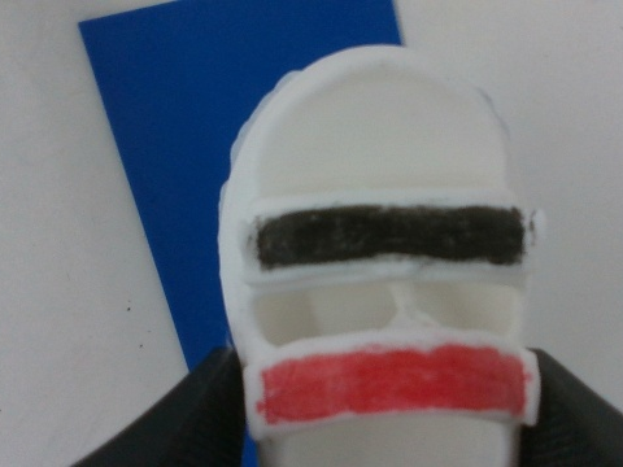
Which of point [113, 86] and point [365, 90] is the camera farther from?
Answer: point [113, 86]
Now find how far point [72, 252] is from point [365, 90]. Measure in centimetres.
Answer: ~13.5 cm
checking depth order, point [255, 414] or point [72, 252] nearer the camera?
Answer: point [255, 414]
depth from camera for point [253, 166]
Measure in centimetres.
Answer: ~10.0 cm
Is the gap between the camera and point [275, 430] smaller than 20 cm?
Answer: yep
